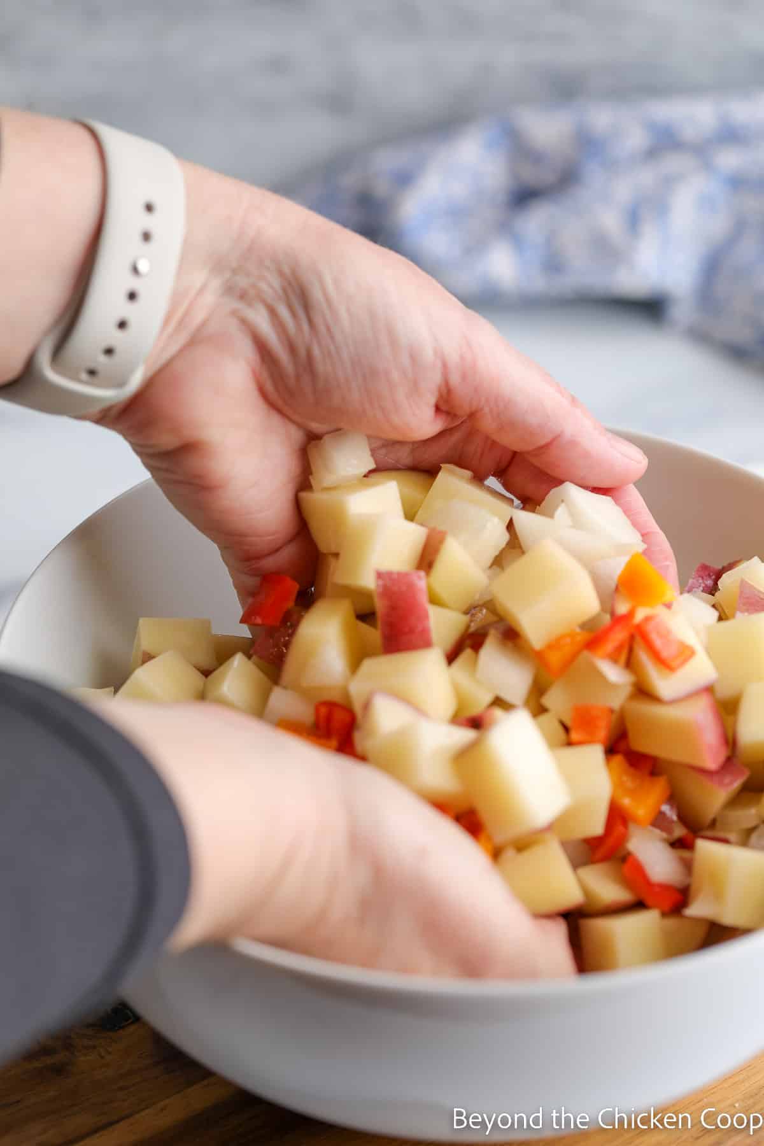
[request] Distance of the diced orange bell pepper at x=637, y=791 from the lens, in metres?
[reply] 0.427
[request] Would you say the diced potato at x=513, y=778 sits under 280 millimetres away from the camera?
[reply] No
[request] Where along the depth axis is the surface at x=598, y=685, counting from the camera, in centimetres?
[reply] 43.0
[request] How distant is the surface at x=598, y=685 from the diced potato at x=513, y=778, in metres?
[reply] 0.051
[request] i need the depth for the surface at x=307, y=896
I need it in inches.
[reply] 13.8
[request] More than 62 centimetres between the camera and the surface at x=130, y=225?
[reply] No
